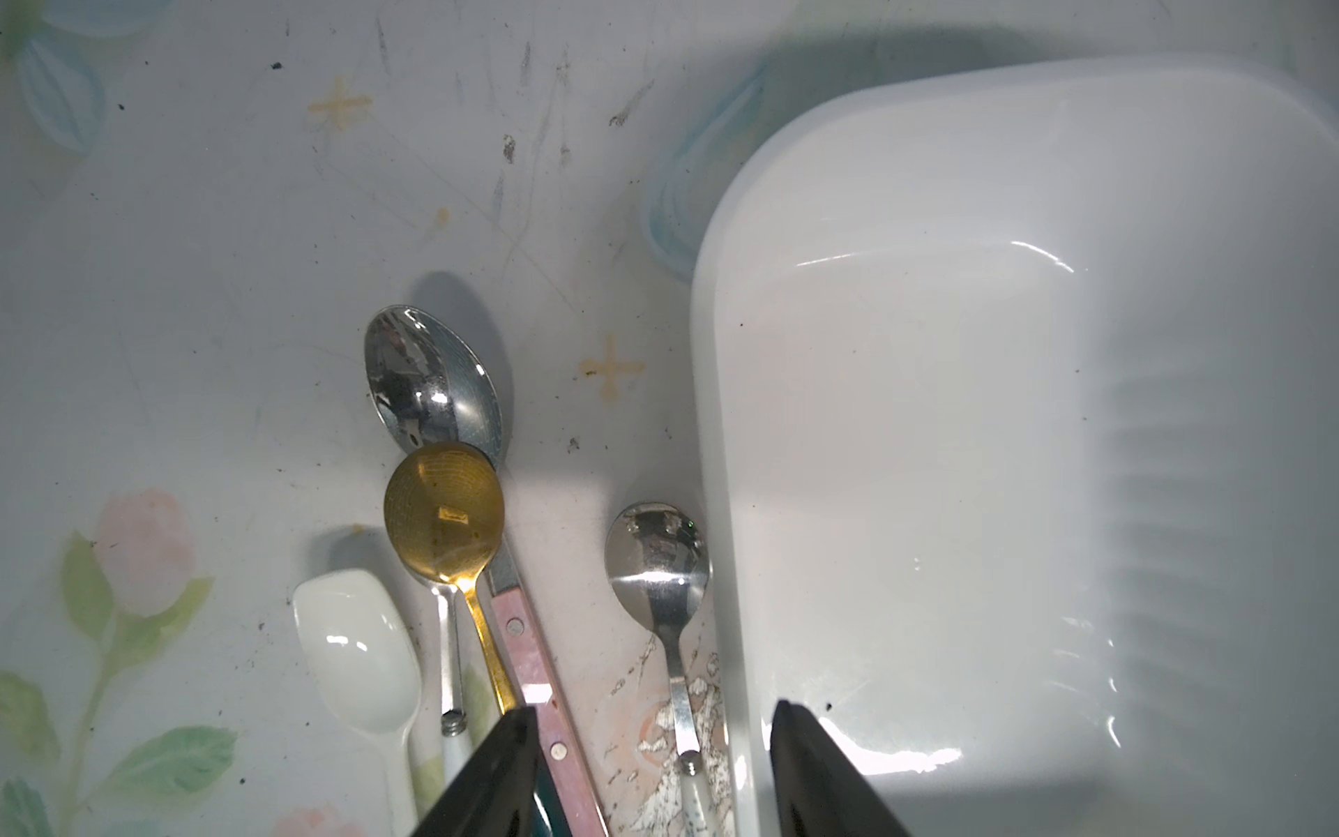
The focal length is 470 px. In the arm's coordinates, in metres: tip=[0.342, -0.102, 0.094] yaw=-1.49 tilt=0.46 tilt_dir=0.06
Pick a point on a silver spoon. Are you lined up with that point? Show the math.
Silver spoon: pixel (657, 565)
Where the gripper would land: (656, 594)
Error right in the image ≈ 0.000 m
Error up in the image ≈ 0.010 m
Image right, in the arm's axes = (cos(yaw), sin(yaw)) = (cos(-1.49), sin(-1.49)) = (0.081, -0.997)
Image up, in the arm's axes = (-sin(yaw), cos(yaw)) = (0.997, 0.081)
Move = error right × image right + error up × image up = 0.000 × (0.081, -0.997) + 0.010 × (0.997, 0.081) = (0.010, 0.001) m
Goal = tip + move = (0.342, -0.102) + (0.010, 0.001) = (0.352, -0.101) m
Length of the move = √(0.010² + 0.001²) = 0.010 m
Lined up (within 0.02 m)? 0.010 < 0.02, so yes
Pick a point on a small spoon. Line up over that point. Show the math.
Small spoon: pixel (351, 629)
Where the gripper would land: (656, 594)
Error right in the image ≈ -0.108 m
Error up in the image ≈ -0.012 m
Image right, in the arm's axes = (cos(yaw), sin(yaw)) = (cos(-1.49), sin(-1.49)) = (0.081, -0.997)
Image up, in the arm's axes = (-sin(yaw), cos(yaw)) = (0.997, 0.081)
Move = error right × image right + error up × image up = -0.108 × (0.081, -0.997) + (-0.012) × (0.997, 0.081) = (-0.021, 0.107) m
Goal = tip + move = (0.342, -0.102) + (-0.021, 0.107) = (0.321, 0.005) m
Length of the move = √((-0.021)² + 0.107²) = 0.109 m
Lined up to begin with (within 0.02 m)? 0.109 ≥ 0.02, so no
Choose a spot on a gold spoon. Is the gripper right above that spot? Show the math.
Gold spoon: pixel (443, 492)
Where the gripper would land: (656, 594)
Error right in the image ≈ -0.074 m
Error up in the image ≈ 0.033 m
Image right, in the arm's axes = (cos(yaw), sin(yaw)) = (cos(-1.49), sin(-1.49)) = (0.081, -0.997)
Image up, in the arm's axes = (-sin(yaw), cos(yaw)) = (0.997, 0.081)
Move = error right × image right + error up × image up = -0.074 × (0.081, -0.997) + 0.033 × (0.997, 0.081) = (0.027, 0.076) m
Goal = tip + move = (0.342, -0.102) + (0.027, 0.076) = (0.369, -0.026) m
Length of the move = √(0.027² + 0.076²) = 0.081 m
Lined up (within 0.02 m)? 0.081 ≥ 0.02, so no
